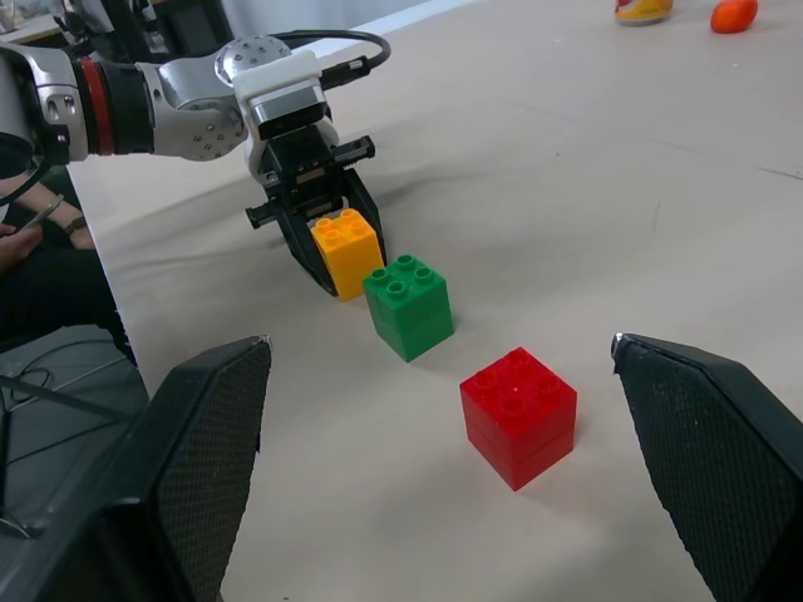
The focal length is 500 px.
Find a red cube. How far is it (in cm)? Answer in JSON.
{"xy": [518, 415], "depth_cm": 16.8}
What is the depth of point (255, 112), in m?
0.266
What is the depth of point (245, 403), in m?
0.084
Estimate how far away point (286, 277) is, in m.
0.324
